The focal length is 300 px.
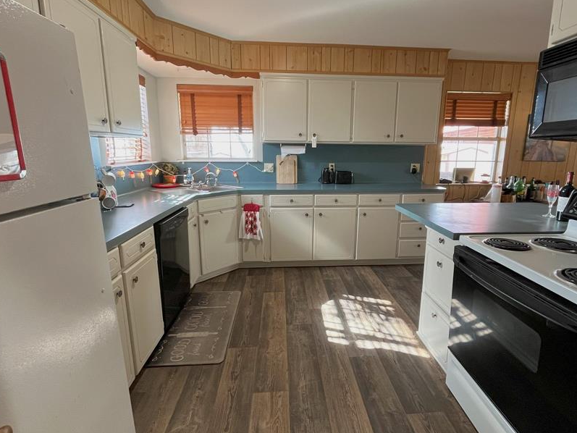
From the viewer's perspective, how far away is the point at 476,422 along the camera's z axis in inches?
57.2

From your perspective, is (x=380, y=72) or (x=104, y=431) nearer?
(x=104, y=431)

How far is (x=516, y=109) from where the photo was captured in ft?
11.9

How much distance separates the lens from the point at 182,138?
12.1 feet

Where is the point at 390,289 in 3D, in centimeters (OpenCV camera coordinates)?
(100, 71, 291)

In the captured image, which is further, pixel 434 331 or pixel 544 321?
pixel 434 331

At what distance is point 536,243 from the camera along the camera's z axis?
1348 millimetres

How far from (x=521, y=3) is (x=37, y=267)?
128 inches

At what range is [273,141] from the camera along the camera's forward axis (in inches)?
134

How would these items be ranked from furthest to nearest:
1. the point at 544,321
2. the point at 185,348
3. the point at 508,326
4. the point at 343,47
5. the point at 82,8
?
1. the point at 343,47
2. the point at 185,348
3. the point at 82,8
4. the point at 508,326
5. the point at 544,321

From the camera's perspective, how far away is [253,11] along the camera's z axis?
2.44 metres

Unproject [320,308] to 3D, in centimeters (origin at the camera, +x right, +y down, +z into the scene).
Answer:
(28, 77, 259)

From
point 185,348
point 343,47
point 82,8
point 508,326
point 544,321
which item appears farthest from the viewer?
point 343,47

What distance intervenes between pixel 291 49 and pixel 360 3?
1.06 m

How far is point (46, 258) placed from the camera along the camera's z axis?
838 mm

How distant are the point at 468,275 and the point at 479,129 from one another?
3.19 m

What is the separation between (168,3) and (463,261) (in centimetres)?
268

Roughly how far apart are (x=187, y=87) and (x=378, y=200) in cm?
257

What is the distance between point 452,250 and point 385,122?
2123mm

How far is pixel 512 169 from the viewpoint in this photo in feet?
12.5

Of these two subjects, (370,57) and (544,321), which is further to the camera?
(370,57)

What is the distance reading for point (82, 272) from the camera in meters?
0.97

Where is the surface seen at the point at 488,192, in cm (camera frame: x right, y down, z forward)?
(252, -30, 366)
